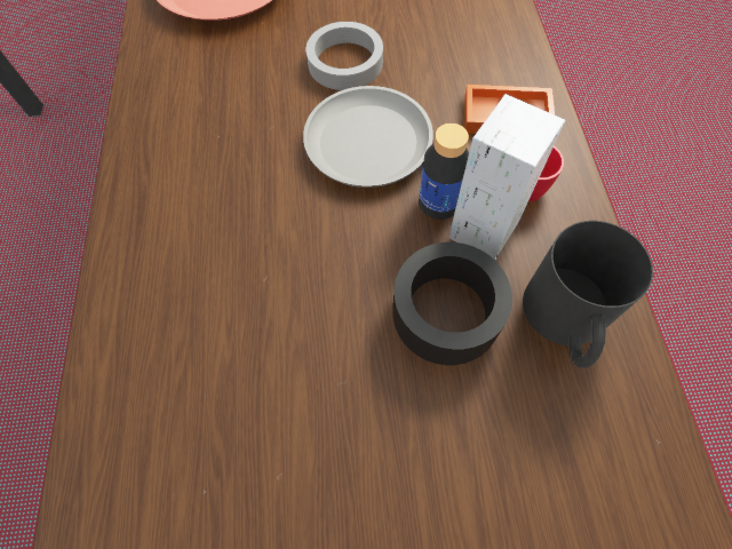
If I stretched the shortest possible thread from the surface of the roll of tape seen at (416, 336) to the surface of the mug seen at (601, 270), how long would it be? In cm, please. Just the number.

2.3

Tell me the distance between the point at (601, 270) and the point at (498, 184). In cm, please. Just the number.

14.8

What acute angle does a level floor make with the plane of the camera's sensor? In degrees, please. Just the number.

27

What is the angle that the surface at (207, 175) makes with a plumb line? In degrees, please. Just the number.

90

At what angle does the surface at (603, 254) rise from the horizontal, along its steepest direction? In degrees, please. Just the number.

90

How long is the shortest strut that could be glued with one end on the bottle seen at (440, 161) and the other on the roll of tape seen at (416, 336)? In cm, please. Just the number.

5.6

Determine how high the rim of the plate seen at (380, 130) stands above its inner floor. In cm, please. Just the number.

1.4

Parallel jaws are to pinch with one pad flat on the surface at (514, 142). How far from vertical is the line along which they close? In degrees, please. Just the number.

0

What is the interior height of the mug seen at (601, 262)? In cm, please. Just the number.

8.9

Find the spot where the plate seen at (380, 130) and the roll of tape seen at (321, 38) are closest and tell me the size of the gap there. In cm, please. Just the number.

1.5

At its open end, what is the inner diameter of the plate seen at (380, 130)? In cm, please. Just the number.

14.1

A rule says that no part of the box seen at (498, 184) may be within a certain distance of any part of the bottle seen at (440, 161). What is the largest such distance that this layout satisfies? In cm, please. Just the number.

0.8

